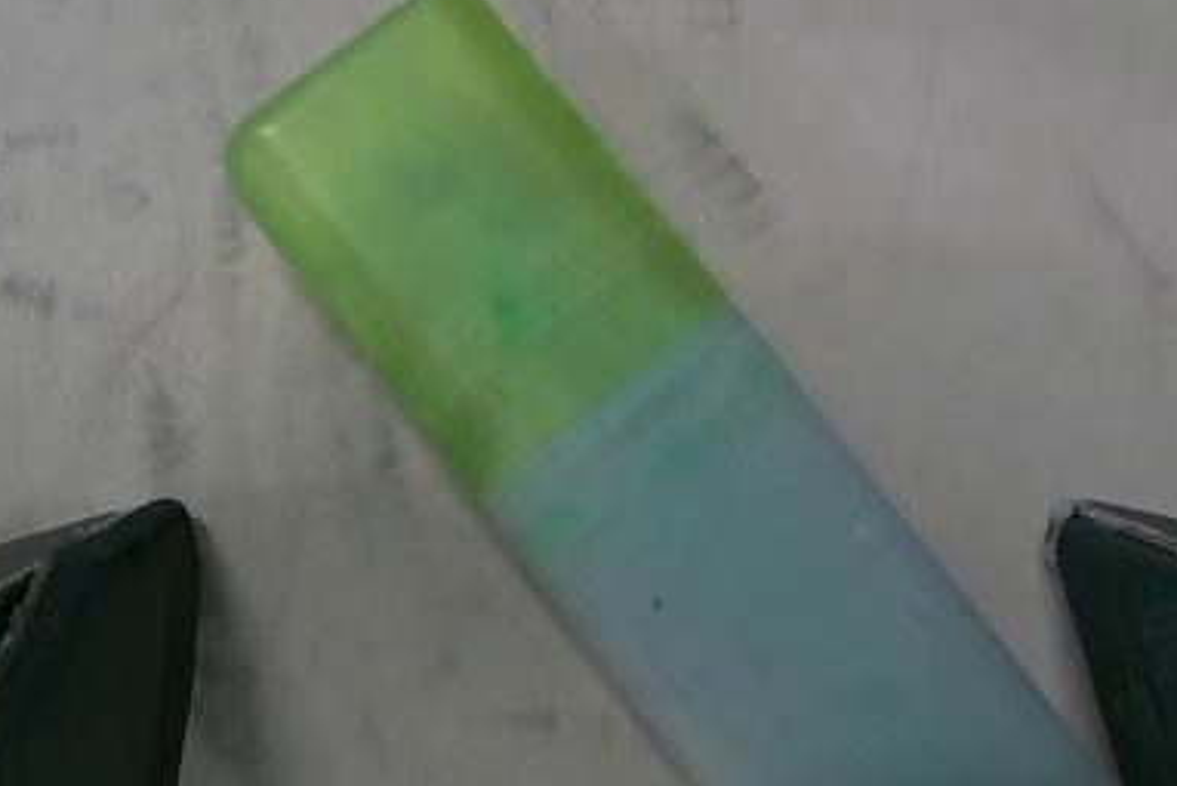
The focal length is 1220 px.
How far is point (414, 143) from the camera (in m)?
0.09
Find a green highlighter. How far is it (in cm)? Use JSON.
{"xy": [636, 442], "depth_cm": 8.9}
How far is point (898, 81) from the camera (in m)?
0.11
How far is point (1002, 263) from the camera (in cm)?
10.7
